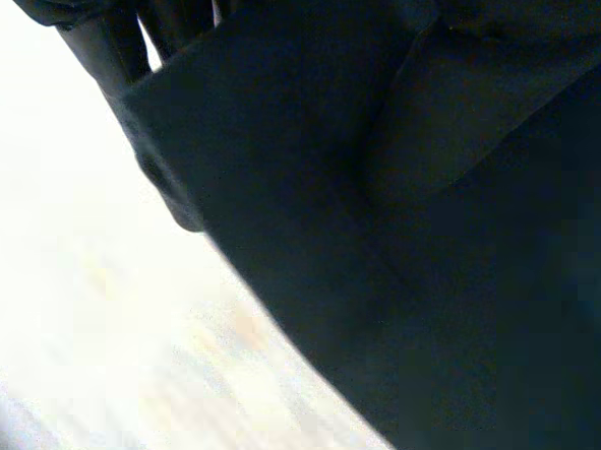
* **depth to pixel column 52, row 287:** 54.7 cm
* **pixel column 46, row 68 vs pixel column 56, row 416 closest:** pixel column 56, row 416
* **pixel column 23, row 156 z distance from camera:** 58.4 cm
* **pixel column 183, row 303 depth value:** 52.9 cm
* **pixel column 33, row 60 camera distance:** 62.5 cm
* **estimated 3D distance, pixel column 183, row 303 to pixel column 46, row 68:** 43.7 cm
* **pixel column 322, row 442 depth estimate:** 47.4 cm
